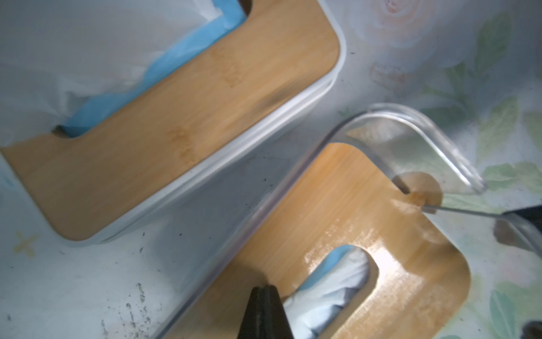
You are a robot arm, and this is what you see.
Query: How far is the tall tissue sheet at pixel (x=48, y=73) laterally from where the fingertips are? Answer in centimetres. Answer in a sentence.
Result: For the fingers to line up with the tall tissue sheet at pixel (x=48, y=73), the hand should shift 9.1 cm to the left.
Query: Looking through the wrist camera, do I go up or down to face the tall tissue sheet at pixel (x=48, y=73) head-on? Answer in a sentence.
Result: In the camera picture, the jaws need to travel toward the tall tissue sheet at pixel (x=48, y=73) by going up.
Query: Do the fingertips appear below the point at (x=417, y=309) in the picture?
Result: No.
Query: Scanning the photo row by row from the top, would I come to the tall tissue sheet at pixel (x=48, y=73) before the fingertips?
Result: Yes.
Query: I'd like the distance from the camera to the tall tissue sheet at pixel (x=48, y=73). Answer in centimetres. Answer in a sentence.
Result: The camera sees the tall tissue sheet at pixel (x=48, y=73) at a depth of 7.9 cm.
